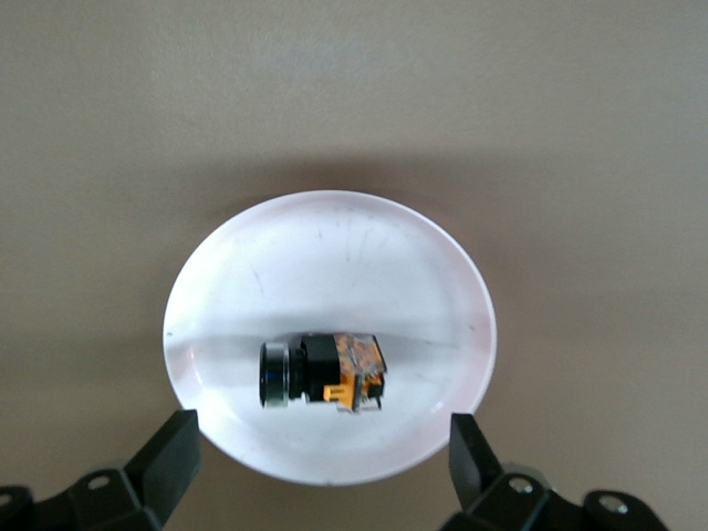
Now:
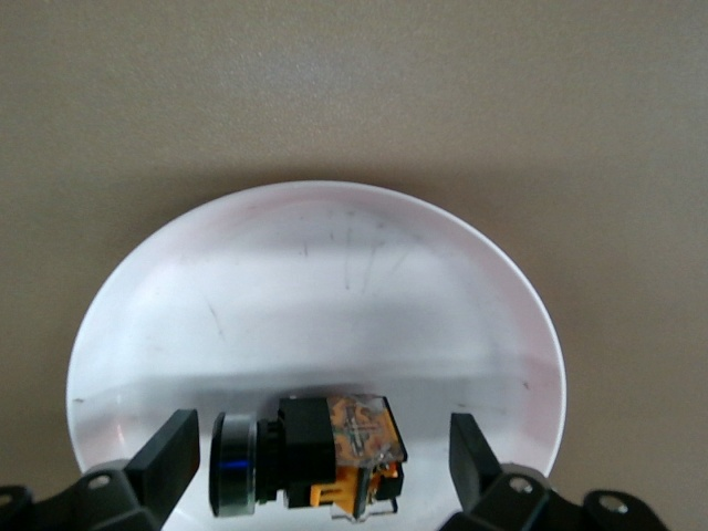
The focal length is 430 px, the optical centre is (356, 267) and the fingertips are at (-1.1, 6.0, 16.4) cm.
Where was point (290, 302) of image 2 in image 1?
[309, 269]
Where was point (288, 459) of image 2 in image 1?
[309, 370]
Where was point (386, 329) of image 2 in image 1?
[374, 288]
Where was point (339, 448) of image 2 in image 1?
[342, 364]
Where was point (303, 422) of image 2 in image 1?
[318, 349]
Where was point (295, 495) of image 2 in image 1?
[314, 392]
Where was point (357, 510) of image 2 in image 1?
[354, 404]
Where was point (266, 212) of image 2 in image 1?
[293, 209]
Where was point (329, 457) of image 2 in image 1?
[335, 369]
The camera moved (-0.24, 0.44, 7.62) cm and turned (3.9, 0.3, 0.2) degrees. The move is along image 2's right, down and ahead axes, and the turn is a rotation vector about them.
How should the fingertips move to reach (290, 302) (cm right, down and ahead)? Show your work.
In image 1: (309, 269)
Lens distortion: small
Corrected for the turn = (309, 269) rotated by (-3.9, -0.3, -0.2) degrees = (307, 299)
Parallax in x = 307 - 290 = 17 px
Pixels from centre = 307 - 356 = -49 px
Depth = (focal length × move right - pixels from centre × move ahead) / parallax = (430 × (-0.24) - (-49) × 7.62) / 17 = (-103.2 - (-373.38)) / 17 = 270.18 / 17 = 15.9 cm
Right of the camera = (x - centre x) × depth / focal length = (290 - 356) × 15.9 / 430 = -2.4 cm
Down from the camera = (y - centre y) × depth / focal length = (302 - 267) × 15.9 / 430 = 1.3 cm
Offset = (right, down, depth) - fingertips = (-2.4, 1.3, 15.9) - (-1.1, 6.0, 16.4) = (-1.3, -4.7, -0.5) cm
Between the fingers? no
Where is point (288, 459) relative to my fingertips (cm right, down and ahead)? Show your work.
In image 1: (309, 370)
Lens distortion: small
Corrected for the turn = (309, 370) rotated by (-3.9, -0.3, -0.2) degrees = (306, 402)
Parallax in y = 402 - 459 = -57 px
Pixels from centre = 402 - 267 = 135 px
Depth = (focal length × move down - pixels from centre × move ahead) / parallax = (430 × 0.44 - 135 × 7.62) / (-57) = (189.2 - 1028.7) / (-57) = -839.5 / (-57) = 14.7 cm
Right of the camera = (x - centre x) × depth / focal length = (288 - 356) × 14.7 / 430 = -2.3 cm
Down from the camera = (y - centre y) × depth / focal length = (459 - 267) × 14.7 / 430 = 6.6 cm
Offset = (right, down, depth) - fingertips = (-2.3, 6.6, 14.7) - (-1.1, 6.0, 16.4) = (-1.2, 0.6, -1.7) cm
Between the fingers? yes
